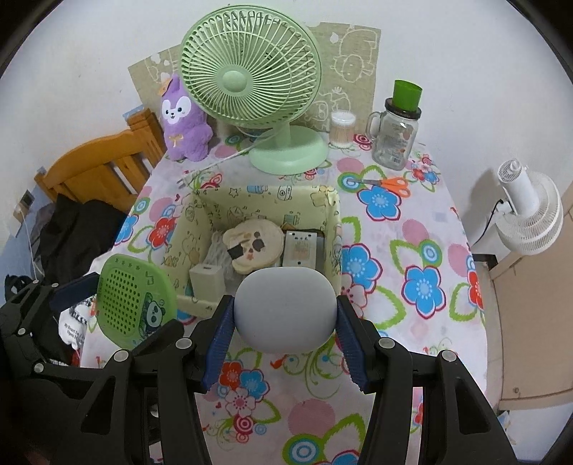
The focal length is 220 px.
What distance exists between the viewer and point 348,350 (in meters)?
0.087

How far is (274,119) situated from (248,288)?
29.2 centimetres

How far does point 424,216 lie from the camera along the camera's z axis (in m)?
0.347

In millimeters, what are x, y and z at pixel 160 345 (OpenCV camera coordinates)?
(-70, 57, 101)

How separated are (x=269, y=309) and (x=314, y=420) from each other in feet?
0.706

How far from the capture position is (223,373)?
24.9 centimetres

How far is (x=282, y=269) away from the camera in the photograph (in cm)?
11.9

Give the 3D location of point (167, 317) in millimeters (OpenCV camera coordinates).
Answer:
(-77, 47, 123)

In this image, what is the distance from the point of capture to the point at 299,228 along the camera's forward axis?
0.321 metres

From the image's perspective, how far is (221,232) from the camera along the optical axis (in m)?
0.333

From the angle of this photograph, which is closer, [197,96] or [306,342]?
[306,342]

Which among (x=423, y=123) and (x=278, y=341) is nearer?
(x=278, y=341)

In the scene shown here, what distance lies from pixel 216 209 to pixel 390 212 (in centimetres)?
29.2

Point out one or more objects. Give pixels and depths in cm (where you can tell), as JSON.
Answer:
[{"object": "floral tablecloth", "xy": [423, 250], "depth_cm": 31.3}, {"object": "white power strip", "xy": [301, 249], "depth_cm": 30.3}, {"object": "green desk fan", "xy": [251, 86], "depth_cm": 23.5}, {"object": "cream charger block", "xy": [208, 281], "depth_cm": 25.7}, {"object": "smooth grey rounded case", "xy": [285, 309], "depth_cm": 11.0}, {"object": "white fan", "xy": [530, 215]}]

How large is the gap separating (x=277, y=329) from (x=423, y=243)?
32.2 cm

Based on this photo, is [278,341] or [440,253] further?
[440,253]

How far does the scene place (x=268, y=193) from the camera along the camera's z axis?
272mm

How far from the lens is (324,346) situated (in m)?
0.260
